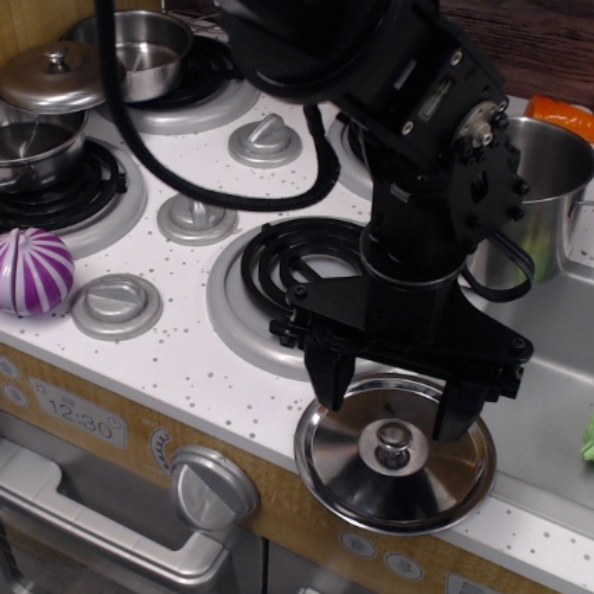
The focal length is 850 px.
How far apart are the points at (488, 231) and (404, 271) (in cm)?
3.2
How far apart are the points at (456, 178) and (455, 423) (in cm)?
14.1
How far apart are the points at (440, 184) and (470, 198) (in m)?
0.014
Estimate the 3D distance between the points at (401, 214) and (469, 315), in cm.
7.6
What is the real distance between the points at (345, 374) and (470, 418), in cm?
6.4
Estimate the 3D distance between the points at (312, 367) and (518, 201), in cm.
11.9
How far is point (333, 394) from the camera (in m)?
0.386
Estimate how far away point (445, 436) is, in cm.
37.7
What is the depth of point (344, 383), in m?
0.400
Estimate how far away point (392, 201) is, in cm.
29.2
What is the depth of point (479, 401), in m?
0.348
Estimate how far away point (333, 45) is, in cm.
19.2
